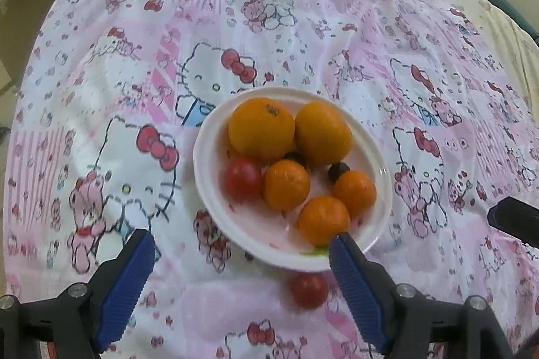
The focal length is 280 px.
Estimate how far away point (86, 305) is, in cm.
6.4
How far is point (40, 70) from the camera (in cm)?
25.0
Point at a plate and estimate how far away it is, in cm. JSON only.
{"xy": [267, 233], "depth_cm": 22.9}
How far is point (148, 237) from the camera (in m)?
0.109
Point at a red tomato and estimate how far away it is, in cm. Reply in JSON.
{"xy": [243, 175], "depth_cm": 23.3}
